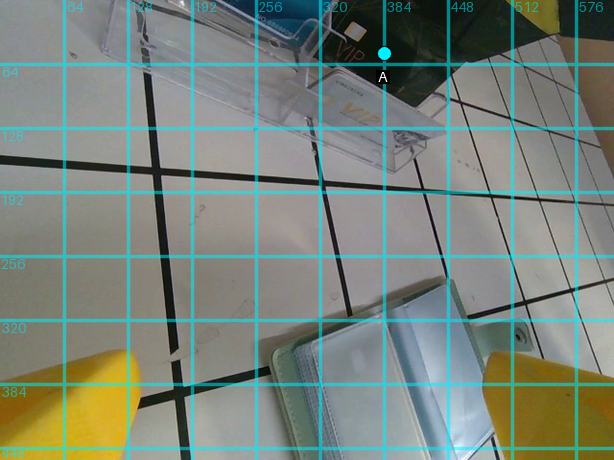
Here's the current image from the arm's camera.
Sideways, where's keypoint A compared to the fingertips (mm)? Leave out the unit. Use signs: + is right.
44
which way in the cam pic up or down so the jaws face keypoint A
up
